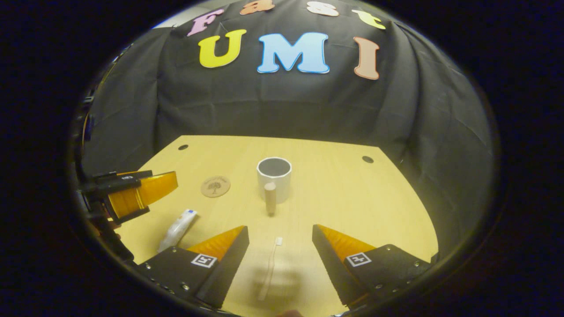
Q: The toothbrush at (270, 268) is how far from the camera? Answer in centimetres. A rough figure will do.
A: 19 cm
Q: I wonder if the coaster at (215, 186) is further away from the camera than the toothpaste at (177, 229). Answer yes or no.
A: Yes
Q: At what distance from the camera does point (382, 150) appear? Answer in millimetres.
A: 688 mm
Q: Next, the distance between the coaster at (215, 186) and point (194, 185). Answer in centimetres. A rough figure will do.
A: 7 cm
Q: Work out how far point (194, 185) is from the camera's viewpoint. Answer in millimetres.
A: 363 mm
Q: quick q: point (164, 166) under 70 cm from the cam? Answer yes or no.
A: Yes
